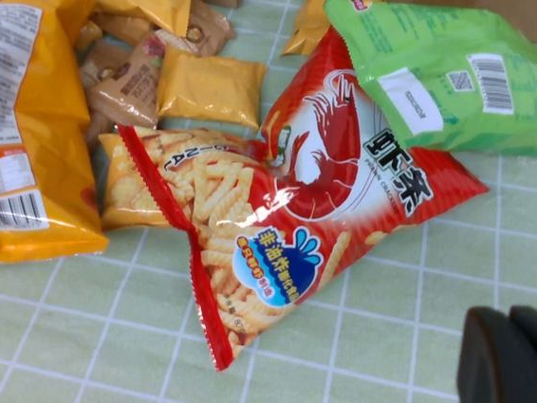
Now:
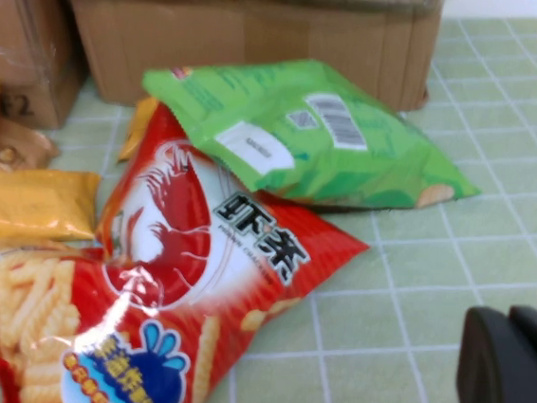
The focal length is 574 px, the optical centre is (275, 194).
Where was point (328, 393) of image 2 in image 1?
[420, 301]
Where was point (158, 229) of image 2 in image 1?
[319, 157]
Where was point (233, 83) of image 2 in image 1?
[405, 25]
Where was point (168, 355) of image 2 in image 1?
[309, 253]
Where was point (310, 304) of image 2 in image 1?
[423, 226]
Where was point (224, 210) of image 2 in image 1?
[372, 145]
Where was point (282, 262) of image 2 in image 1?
[409, 197]
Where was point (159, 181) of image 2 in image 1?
[324, 110]
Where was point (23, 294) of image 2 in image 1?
[215, 185]
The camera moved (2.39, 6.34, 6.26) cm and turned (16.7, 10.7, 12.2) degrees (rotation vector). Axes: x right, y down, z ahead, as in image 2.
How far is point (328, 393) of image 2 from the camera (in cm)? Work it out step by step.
Match in image 1: (420, 301)
Lens distortion: small
With the camera's turn undone = (420, 301) rotated by (-16.7, -10.7, -12.2) degrees = (357, 456)
Disparity in y = 456 − 393 = 63 px
Pixels from centre = 456 − 194 = 262 px
Depth = (focal length × move down − pixels from centre × move ahead) ÷ disparity = (574 × 6.34 − 262 × 6.26) ÷ 63 = (3639.16 − 1640.12) ÷ 63 = 1999.04 ÷ 63 = 31.7 cm
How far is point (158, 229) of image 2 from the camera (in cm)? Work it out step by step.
Match in image 1: (319, 157)
Lens distortion: small
With the camera's turn undone = (319, 157) rotated by (-16.7, -10.7, -12.2) degrees = (220, 329)
Disparity in y = 329 − 229 = 100 px
Pixels from centre = 329 − 194 = 135 px
Depth = (focal length × move down − pixels from centre × move ahead) ÷ disparity = (574 × 6.34 − 135 × 6.26) ÷ 100 = (3639.16 − 845.1) ÷ 100 = 2794.06 ÷ 100 = 27.9 cm
